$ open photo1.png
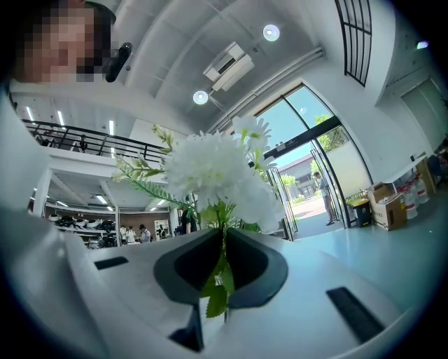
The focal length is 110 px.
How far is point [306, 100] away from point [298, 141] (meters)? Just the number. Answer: 1.58
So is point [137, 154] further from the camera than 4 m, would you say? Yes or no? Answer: No.
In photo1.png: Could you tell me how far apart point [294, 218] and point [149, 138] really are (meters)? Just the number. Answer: 5.71
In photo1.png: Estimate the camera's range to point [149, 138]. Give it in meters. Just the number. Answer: 3.20
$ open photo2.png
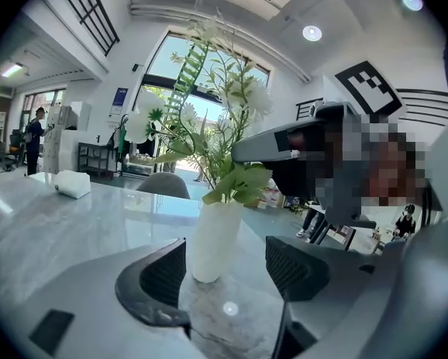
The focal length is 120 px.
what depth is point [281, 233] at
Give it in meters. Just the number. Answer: 2.01
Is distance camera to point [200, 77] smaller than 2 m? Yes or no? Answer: No.
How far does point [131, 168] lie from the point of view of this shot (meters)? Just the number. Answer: 2.85
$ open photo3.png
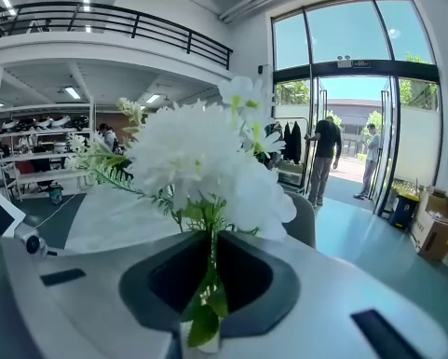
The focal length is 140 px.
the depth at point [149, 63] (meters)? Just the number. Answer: 1.92
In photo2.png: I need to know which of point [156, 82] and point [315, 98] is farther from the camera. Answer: point [315, 98]
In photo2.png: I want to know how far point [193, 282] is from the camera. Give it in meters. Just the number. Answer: 0.20
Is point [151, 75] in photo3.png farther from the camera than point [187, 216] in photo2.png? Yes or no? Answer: Yes.
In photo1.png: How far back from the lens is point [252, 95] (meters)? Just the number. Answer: 3.21
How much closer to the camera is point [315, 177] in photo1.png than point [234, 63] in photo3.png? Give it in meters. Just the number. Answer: 0.67
